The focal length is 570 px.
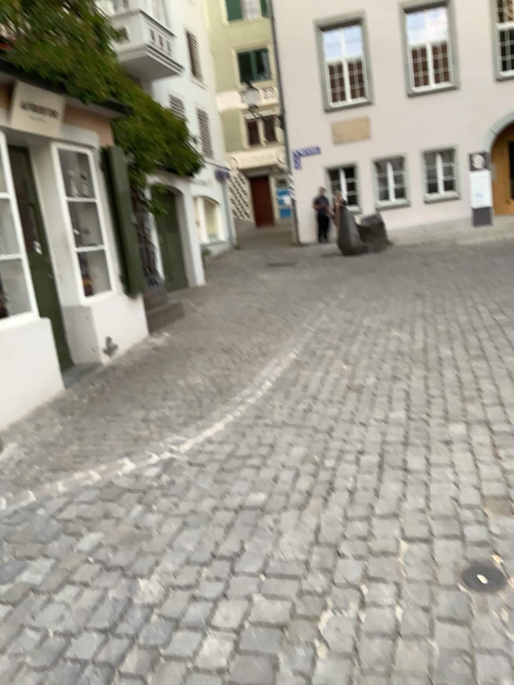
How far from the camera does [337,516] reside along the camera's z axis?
2.67 metres

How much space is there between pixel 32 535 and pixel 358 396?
7.95 ft

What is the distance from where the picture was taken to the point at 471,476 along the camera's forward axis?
9.51 ft

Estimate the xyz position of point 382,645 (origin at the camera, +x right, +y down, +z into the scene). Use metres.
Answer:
(0.42, 1.01, 1.90)

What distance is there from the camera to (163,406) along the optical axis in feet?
15.1

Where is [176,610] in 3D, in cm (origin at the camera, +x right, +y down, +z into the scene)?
(-31, 103, 218)

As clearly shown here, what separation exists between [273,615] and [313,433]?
5.50 ft

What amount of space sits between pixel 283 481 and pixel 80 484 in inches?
47.6

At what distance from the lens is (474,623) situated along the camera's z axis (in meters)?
1.95

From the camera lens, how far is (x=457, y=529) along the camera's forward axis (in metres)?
2.45

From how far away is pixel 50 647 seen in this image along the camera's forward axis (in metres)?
2.07

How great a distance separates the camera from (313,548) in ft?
8.04

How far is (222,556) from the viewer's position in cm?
248

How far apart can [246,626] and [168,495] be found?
3.76 feet

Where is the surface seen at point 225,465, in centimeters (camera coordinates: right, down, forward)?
(-20, 74, 338)

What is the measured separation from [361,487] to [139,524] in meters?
1.13

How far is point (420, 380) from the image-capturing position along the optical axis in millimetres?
4453
